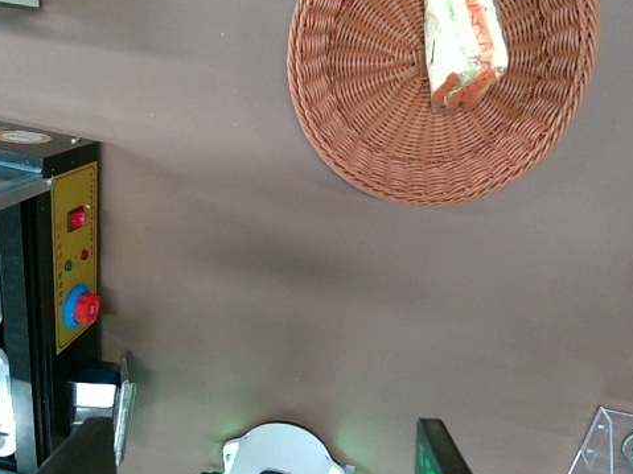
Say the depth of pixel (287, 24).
approx. 56.9 cm

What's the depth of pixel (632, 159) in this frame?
approx. 56.3 cm

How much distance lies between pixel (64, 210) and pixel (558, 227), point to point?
approx. 57.0 cm

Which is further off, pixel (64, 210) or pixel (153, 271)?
pixel (153, 271)

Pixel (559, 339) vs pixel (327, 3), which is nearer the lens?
pixel (327, 3)

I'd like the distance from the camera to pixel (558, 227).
approx. 59.8 cm

